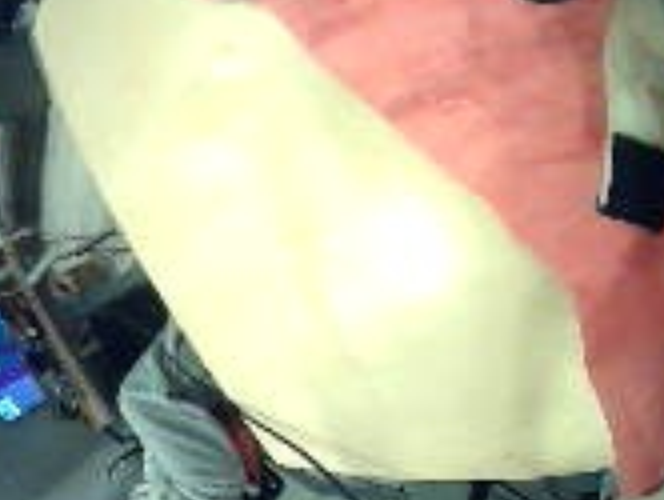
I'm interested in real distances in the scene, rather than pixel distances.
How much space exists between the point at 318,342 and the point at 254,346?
74 millimetres

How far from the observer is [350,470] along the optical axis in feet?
0.85

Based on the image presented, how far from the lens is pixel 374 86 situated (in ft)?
0.44

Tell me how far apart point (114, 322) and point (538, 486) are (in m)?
1.87

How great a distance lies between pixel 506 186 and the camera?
0.12 m

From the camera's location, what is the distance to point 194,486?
2.281 feet

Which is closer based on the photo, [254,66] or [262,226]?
[254,66]

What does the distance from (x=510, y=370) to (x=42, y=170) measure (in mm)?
3819

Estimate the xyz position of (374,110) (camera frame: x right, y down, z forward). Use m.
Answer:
(0.022, -0.071, 0.148)

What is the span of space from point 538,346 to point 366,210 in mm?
123

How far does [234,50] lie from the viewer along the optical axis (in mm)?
170

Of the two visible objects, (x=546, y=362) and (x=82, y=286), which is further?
(x=82, y=286)

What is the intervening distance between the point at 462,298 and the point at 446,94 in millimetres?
102

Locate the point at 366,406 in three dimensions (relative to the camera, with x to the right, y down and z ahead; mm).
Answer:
(30, 123, 218)

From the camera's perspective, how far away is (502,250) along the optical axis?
0.14 meters

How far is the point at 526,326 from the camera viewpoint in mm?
147

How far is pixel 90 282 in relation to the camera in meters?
1.96

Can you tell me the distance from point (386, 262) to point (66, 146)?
9.155ft

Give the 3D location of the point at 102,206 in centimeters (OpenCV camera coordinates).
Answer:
(-158.8, -38.5, 175.6)

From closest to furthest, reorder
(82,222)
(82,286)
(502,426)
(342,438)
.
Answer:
(502,426) < (342,438) < (82,286) < (82,222)

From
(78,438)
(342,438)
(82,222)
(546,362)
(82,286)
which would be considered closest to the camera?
(546,362)

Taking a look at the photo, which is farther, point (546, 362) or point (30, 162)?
point (30, 162)

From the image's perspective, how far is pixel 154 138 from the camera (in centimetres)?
22.7
